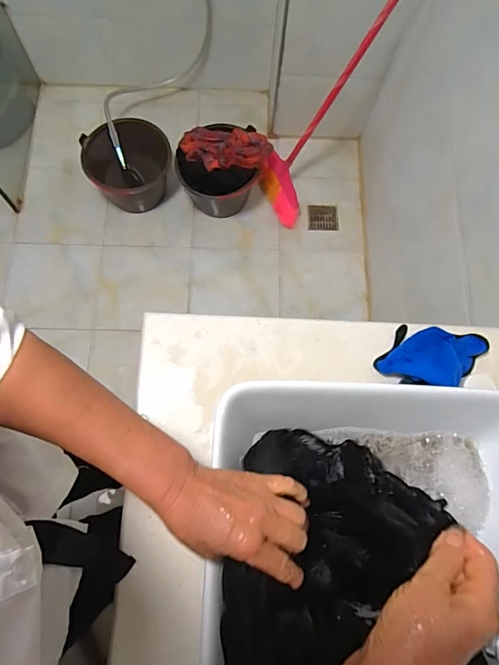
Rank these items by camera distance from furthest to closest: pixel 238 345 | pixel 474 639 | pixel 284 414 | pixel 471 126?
pixel 471 126
pixel 238 345
pixel 284 414
pixel 474 639

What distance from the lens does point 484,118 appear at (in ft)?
3.32

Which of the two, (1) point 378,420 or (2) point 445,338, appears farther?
(2) point 445,338

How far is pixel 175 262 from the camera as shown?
1456mm

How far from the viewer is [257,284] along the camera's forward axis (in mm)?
1460

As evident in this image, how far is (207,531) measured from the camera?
374 millimetres

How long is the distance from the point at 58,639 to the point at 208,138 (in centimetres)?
132.9

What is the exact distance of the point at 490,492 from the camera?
51.9 centimetres

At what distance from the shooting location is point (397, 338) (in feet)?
2.08

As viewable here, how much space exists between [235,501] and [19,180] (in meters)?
1.55

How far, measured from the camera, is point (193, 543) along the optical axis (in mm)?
378

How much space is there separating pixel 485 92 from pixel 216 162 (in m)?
0.73

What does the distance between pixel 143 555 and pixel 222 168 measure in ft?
3.74

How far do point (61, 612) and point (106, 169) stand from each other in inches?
50.85

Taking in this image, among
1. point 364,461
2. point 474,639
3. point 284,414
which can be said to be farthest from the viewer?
point 284,414

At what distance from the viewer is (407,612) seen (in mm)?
304

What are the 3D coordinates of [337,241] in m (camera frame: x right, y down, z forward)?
(0.304, -0.312, 1.519)

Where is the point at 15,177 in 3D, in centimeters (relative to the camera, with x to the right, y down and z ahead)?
(-81.7, -54.0, 154.0)

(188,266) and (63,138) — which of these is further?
(63,138)

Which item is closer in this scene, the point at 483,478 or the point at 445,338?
the point at 483,478

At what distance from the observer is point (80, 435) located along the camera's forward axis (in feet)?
1.19

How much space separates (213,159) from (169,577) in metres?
1.19

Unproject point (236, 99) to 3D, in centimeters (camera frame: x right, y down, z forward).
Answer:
(-5.0, -89.8, 169.8)
